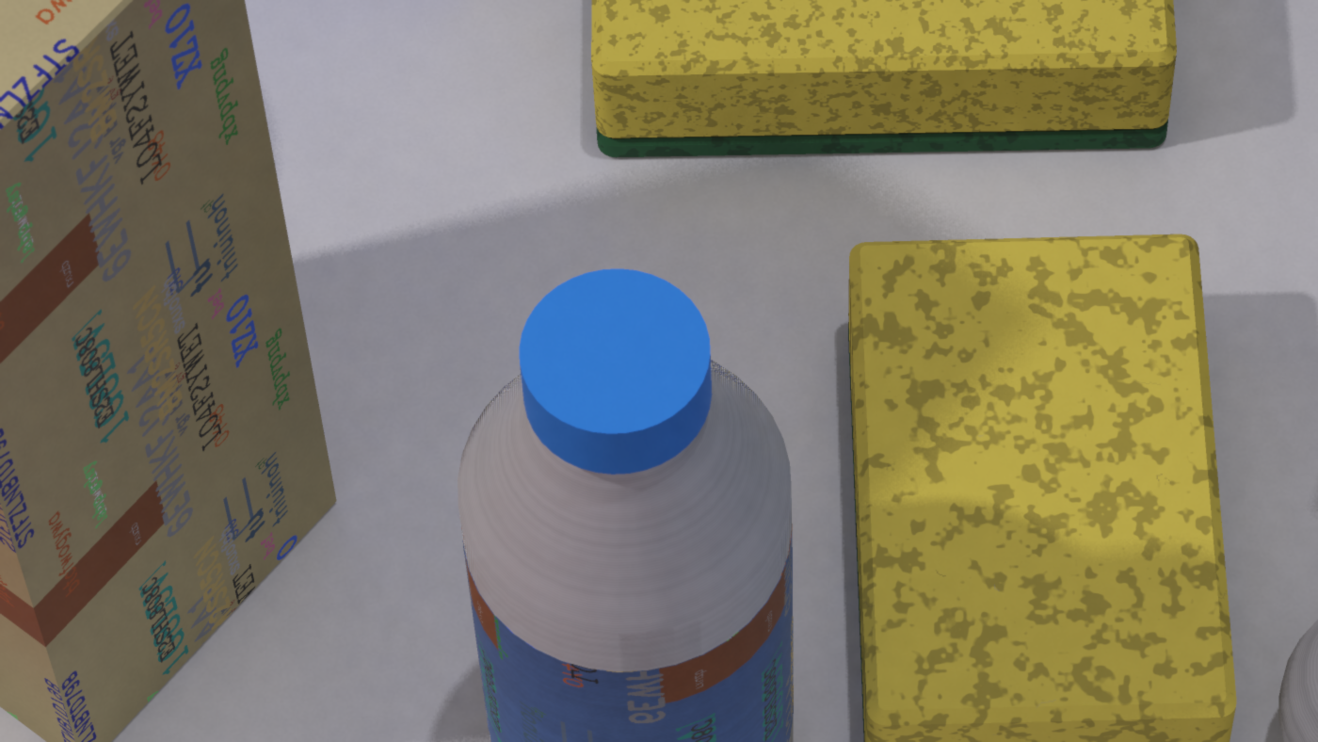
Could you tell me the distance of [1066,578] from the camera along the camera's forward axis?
82.8 cm

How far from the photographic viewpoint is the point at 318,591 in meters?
0.87

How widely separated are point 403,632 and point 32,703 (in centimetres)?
7.1

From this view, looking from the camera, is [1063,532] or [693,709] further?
[1063,532]

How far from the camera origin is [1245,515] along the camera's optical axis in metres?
0.87

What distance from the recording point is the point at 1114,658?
2.688ft

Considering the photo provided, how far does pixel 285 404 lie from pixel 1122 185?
0.589 ft

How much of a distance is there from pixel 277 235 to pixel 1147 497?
16.6cm

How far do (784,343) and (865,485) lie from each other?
5.9cm

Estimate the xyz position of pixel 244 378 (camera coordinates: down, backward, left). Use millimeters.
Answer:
(1, -810, 72)

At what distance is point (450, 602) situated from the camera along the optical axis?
0.86 metres

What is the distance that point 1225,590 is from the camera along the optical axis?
82.7 centimetres

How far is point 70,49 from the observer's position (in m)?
0.70

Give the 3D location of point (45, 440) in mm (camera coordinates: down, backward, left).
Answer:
(11, -760, 101)

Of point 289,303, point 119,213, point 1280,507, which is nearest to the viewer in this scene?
point 119,213

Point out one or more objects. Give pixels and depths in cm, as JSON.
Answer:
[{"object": "bottle", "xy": [628, 530], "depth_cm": 73.9}]

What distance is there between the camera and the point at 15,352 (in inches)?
28.92

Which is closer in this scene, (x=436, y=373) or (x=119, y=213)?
(x=119, y=213)
